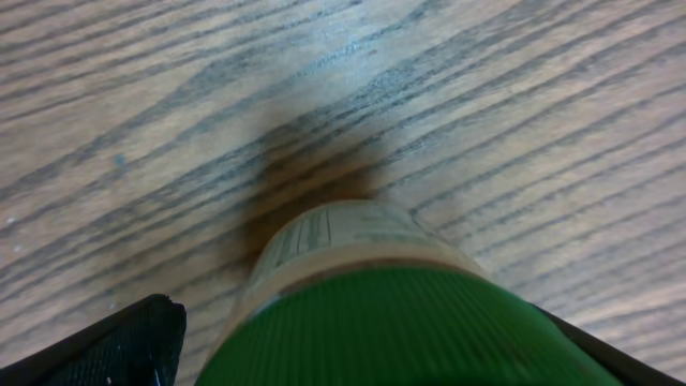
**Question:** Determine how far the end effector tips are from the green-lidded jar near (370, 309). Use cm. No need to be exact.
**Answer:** About 4cm.

